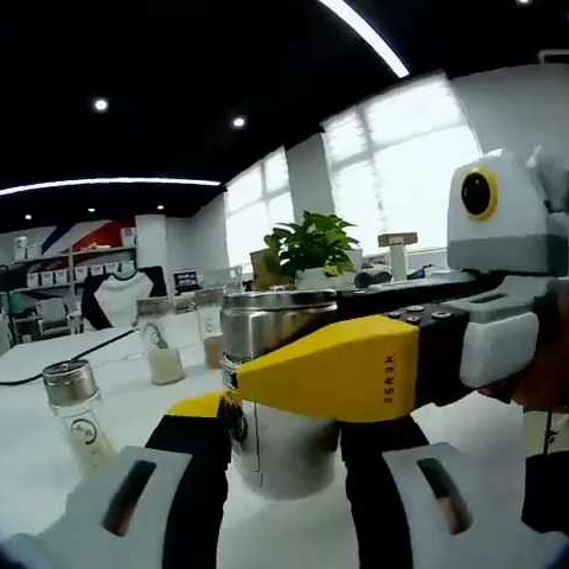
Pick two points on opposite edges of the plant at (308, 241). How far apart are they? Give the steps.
Real size: about 24.7 cm
Edge pixels: (304, 212), (313, 269)
Size in the image = sqrt((313 - 304)^2 + (269 - 212)^2) = 58 px
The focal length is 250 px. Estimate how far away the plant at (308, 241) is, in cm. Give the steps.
Depth = focal length * real size / size in the image = 250 * 24.7 / 58 = 106.5 cm
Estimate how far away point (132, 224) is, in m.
4.478
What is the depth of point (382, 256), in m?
1.907
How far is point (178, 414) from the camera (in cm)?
8.3
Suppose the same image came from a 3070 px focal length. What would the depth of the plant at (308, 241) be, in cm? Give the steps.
Depth = focal length * real size / size in the image = 3070 * 24.7 / 58 = 1307.4 cm
